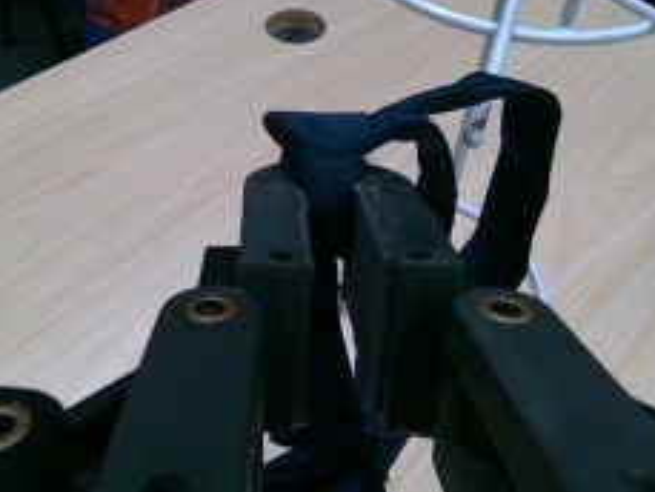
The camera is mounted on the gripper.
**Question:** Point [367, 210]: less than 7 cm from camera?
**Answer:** no

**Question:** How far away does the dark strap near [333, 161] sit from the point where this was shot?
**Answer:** 10.9 cm

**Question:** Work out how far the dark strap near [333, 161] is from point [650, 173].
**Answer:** 38.0 cm

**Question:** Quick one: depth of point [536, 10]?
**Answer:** 53.9 cm

